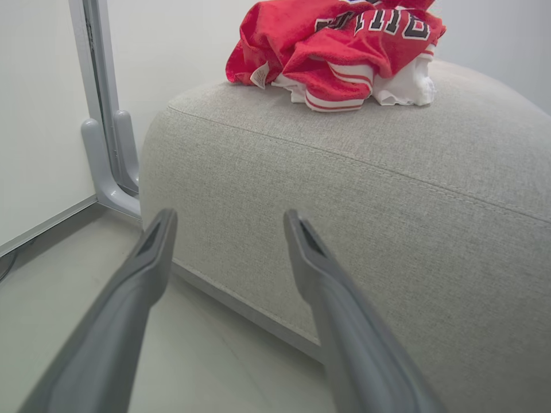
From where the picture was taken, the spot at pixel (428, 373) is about 28.5 centimetres away.
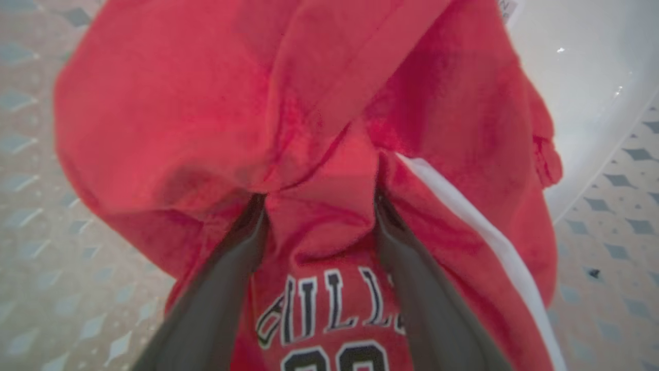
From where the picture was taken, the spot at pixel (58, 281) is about 17.0 centimetres away.
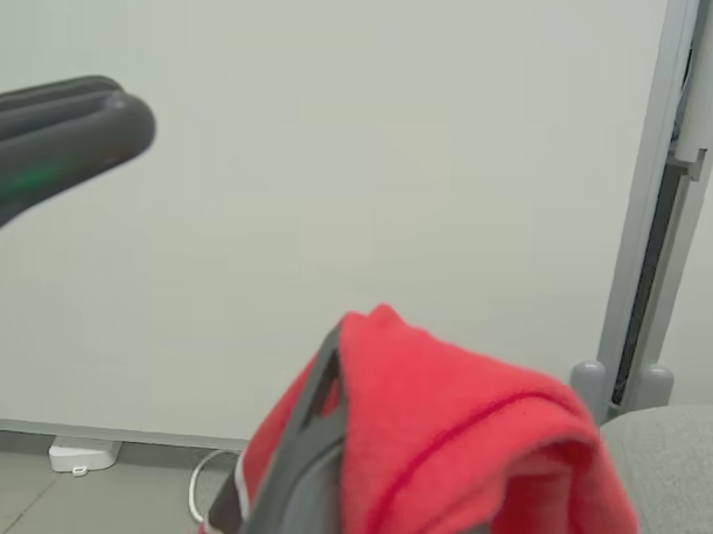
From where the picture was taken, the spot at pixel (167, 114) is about 65.0 centimetres away.
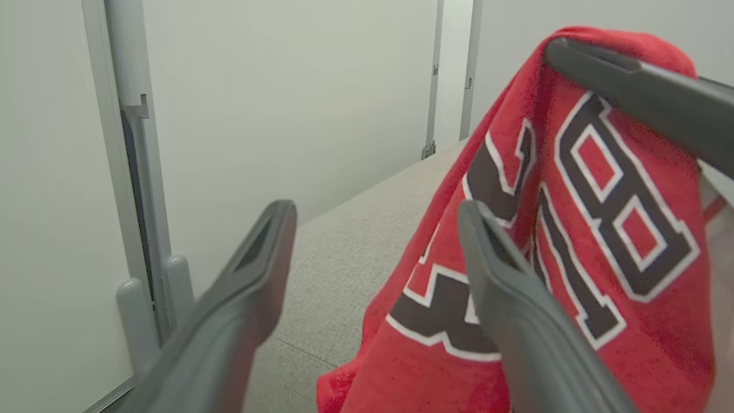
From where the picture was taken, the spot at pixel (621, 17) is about 97.3 centimetres away.
